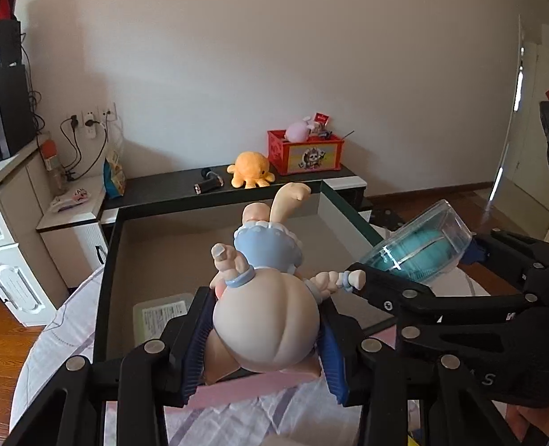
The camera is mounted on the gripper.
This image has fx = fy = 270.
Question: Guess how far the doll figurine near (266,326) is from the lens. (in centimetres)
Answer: 8.0 centimeters.

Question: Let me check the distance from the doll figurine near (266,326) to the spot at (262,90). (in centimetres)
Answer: 133.6 centimeters.

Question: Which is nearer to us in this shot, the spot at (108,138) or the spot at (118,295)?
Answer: The spot at (118,295).

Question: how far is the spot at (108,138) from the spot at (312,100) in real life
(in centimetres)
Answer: 104.3 centimeters.

